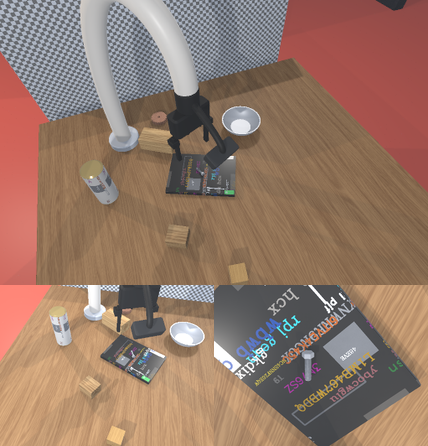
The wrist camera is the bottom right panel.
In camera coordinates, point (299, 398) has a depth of 24.8 cm.
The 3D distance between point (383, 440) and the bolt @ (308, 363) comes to 13.3 cm.
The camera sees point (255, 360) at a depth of 23.1 cm.
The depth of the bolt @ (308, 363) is 22.1 cm.
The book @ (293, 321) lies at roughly 21.2 cm from the camera.
